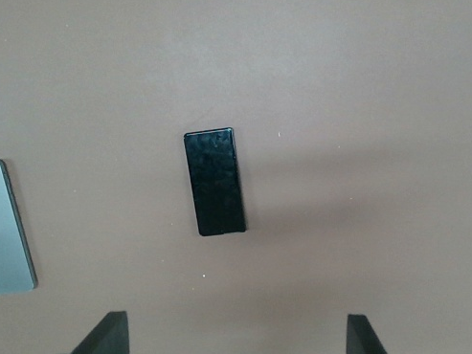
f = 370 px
<question>Should the gripper go up or down in the onboard camera view so it's aimed squarely at the phone at pixel (211, 148)?</question>
<answer>up</answer>
<question>How far should you strafe to line up with the phone at pixel (211, 148)?</question>
<answer>left by 7 centimetres</answer>
<question>In the approach direction, what's the distance between the fingertips and the phone at pixel (211, 148)?</question>
<answer>39 centimetres</answer>
